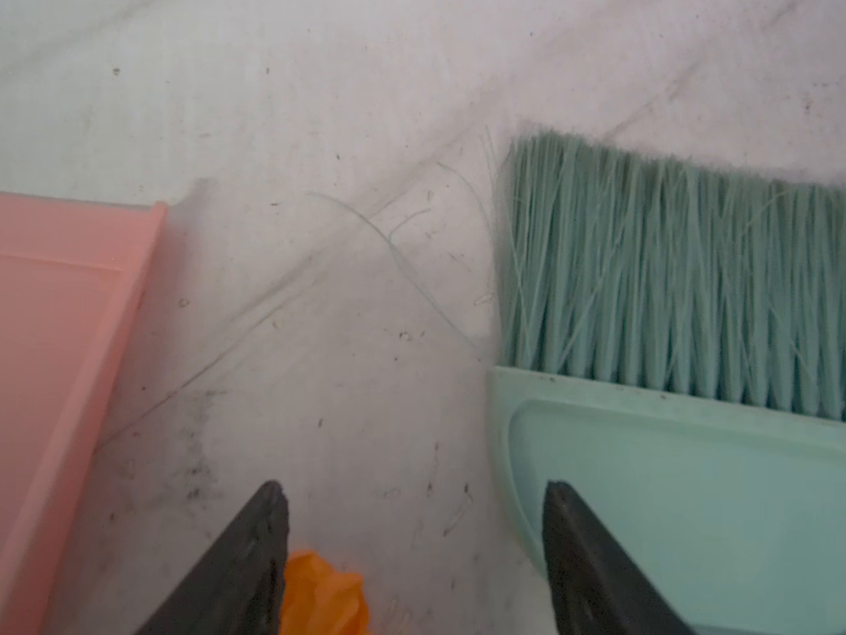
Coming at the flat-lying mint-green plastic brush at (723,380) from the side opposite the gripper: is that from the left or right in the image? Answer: right
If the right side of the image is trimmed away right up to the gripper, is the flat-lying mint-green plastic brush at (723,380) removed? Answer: yes
